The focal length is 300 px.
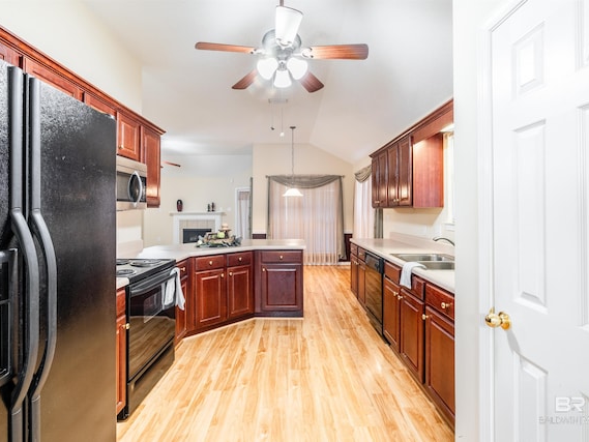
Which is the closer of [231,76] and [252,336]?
[252,336]

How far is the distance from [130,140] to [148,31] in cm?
104

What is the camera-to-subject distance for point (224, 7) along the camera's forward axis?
2.50 m

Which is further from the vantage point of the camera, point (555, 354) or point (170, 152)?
point (170, 152)

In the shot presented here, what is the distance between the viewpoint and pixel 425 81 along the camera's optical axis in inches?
110

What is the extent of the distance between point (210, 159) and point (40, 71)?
680 cm

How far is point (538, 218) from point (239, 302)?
3.00 metres

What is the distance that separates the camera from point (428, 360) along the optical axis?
2.00 metres

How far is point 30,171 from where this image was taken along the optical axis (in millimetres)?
776

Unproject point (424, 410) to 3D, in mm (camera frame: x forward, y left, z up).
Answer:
(1945, -853, -1241)

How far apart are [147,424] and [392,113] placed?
155 inches

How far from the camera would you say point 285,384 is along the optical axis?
88.4 inches

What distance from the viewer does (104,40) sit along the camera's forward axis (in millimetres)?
2626

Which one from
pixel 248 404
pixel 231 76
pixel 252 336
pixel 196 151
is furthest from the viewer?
pixel 196 151

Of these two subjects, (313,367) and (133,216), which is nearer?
(313,367)

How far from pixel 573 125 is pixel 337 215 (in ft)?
21.5

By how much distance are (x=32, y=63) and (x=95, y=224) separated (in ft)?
4.15

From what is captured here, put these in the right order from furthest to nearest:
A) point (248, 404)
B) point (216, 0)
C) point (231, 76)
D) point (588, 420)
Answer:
point (231, 76) → point (216, 0) → point (248, 404) → point (588, 420)

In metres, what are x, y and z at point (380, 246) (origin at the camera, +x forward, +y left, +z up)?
(3.64, -1.05, -0.32)

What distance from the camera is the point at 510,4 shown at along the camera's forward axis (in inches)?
41.2

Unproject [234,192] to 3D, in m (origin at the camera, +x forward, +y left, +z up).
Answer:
(8.92, 1.82, 0.88)

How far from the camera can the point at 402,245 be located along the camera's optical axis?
379 centimetres

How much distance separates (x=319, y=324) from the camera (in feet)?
11.4
